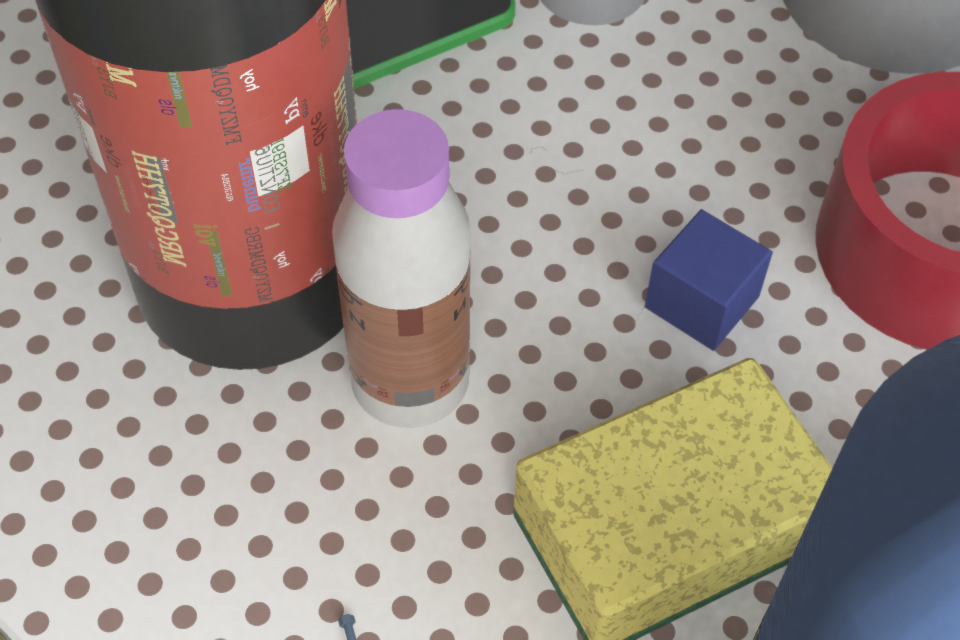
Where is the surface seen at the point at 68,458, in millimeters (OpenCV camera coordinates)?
(-142, 48, 501)

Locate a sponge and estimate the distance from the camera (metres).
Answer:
(671, 502), 0.453 metres

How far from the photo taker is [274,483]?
0.497 meters

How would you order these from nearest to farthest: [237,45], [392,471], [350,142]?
[237,45], [350,142], [392,471]

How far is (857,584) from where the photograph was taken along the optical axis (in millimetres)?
227

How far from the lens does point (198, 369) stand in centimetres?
52.2

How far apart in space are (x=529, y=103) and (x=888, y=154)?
143 mm

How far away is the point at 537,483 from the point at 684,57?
23.1 centimetres

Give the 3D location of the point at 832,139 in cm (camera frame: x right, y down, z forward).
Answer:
(14.2, -7.2, 58.3)

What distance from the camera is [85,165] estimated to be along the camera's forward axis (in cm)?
57.2

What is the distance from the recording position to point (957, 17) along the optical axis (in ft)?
1.895

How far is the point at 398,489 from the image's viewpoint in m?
0.496

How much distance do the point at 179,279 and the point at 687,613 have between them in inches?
7.82

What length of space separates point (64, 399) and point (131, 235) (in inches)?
3.08

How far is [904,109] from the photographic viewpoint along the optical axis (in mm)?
536

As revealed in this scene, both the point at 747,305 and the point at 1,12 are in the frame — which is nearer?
the point at 747,305

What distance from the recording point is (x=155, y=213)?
1.473ft
